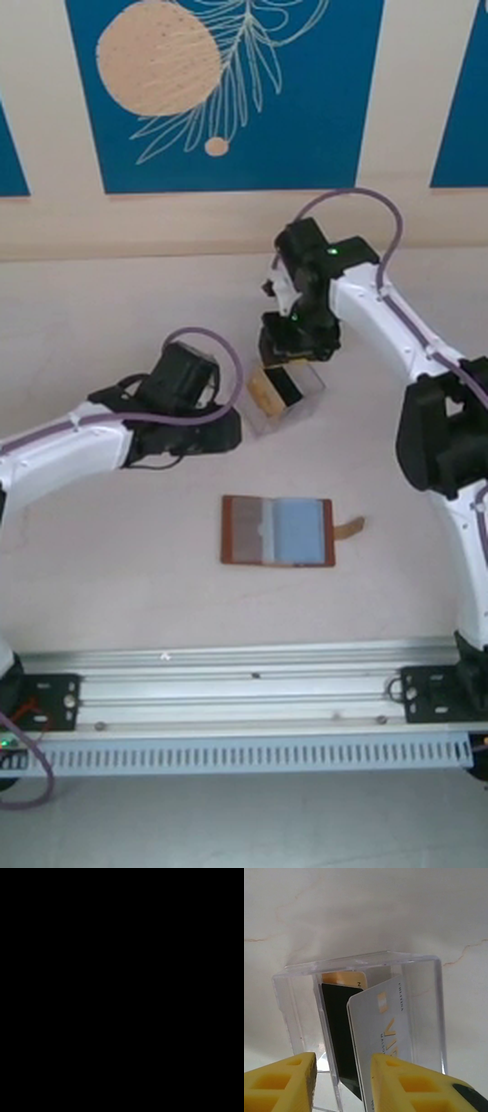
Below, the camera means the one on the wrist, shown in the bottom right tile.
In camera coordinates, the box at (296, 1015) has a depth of 0.19 m.
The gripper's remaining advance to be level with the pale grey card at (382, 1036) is 0.03 m.
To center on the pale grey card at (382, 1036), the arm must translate right.
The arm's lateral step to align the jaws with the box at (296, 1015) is 0.04 m to the left.
